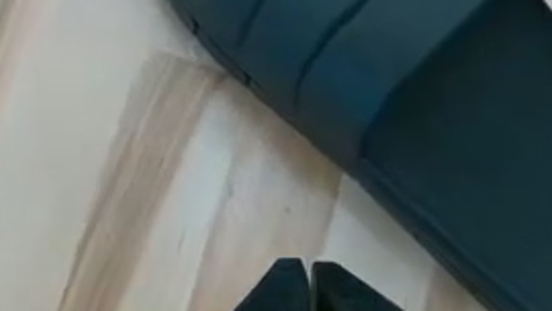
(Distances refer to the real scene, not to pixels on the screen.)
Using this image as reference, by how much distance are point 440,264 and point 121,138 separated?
132mm

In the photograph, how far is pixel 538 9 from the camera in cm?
25.7

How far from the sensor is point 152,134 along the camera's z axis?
25.3 cm

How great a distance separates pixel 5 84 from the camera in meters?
0.246

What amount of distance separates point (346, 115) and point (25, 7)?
13.3 cm

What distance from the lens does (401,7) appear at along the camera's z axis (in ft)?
0.679

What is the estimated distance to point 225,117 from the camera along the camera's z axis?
260 millimetres

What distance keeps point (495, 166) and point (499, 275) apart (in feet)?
0.130

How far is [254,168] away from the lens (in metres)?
0.258

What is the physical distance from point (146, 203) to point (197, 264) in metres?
0.030

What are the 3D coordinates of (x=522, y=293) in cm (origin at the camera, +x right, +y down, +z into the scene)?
(8.9, 5.0, 24.4)

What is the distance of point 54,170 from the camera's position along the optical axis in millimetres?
243

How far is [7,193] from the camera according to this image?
0.239 m

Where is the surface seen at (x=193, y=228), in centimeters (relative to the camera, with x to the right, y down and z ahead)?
(-3.2, 2.7, 24.9)

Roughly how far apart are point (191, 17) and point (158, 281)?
0.099 m

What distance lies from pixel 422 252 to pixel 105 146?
5.14 inches

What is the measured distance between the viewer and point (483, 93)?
0.248 m

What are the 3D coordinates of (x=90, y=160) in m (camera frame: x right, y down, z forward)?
(-0.070, 0.002, 0.247)
